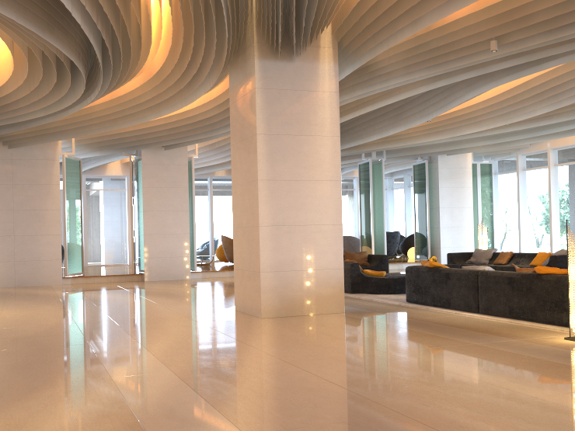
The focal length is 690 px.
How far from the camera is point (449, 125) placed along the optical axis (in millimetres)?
17134

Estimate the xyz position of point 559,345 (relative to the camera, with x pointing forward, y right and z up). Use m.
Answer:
(6.52, 2.56, -1.23)

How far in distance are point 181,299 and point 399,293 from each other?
397 centimetres

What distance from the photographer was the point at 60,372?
5.77 metres

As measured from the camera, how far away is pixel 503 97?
1449 centimetres

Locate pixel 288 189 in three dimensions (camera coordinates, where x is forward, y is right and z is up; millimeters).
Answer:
(9493, 15, 362)

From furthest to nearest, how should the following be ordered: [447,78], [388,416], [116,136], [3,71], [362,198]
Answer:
1. [362,198]
2. [116,136]
3. [3,71]
4. [447,78]
5. [388,416]

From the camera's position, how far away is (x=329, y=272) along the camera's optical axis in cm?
967

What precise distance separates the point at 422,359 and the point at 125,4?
18.2ft

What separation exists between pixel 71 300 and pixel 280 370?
331 inches

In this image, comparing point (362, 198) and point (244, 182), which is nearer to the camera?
point (244, 182)

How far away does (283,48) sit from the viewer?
9.55 meters

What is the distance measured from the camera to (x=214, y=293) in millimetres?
13609

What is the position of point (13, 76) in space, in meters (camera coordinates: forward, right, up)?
(12.24, -4.87, 2.47)

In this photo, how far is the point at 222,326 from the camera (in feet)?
28.0

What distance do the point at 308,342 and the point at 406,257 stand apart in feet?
63.3

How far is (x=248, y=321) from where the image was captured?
8.95 m

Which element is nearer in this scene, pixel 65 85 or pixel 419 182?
pixel 65 85

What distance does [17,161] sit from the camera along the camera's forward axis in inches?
688

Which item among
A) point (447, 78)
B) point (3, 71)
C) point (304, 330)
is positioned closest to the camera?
point (304, 330)

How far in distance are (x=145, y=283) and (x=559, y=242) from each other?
1209 cm

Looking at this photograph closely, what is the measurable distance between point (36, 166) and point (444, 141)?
10.6 metres

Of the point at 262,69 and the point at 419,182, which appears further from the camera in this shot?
the point at 419,182
